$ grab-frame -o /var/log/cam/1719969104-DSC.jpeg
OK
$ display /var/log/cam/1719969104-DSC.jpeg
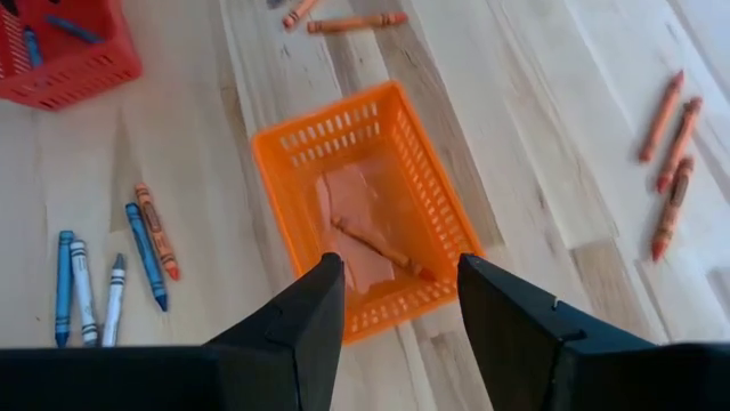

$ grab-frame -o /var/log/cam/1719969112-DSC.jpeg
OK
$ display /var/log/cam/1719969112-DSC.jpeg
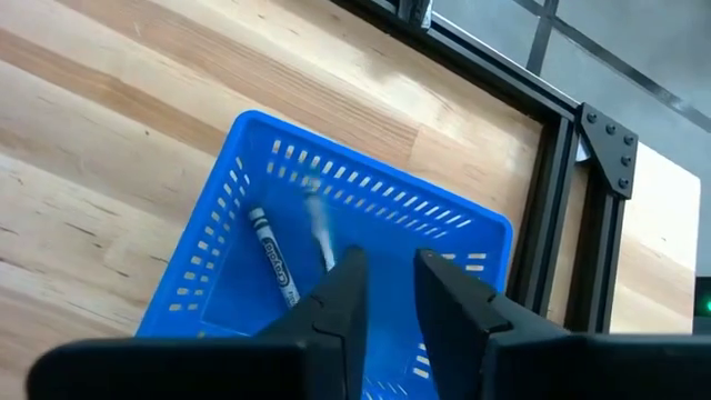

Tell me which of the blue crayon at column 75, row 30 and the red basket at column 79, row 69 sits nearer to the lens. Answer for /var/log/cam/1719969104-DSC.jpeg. the red basket
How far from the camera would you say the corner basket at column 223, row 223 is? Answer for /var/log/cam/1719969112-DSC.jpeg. 18 cm
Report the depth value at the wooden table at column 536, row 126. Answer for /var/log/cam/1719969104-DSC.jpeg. 31 cm
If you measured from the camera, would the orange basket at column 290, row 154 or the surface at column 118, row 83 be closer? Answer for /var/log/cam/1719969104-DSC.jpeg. the orange basket at column 290, row 154
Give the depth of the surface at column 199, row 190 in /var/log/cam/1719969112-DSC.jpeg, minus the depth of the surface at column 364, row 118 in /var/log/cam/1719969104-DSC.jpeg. -7 cm
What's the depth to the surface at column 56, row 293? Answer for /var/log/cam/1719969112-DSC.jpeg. 17 cm
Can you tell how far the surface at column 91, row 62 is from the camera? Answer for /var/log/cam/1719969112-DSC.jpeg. 20 cm
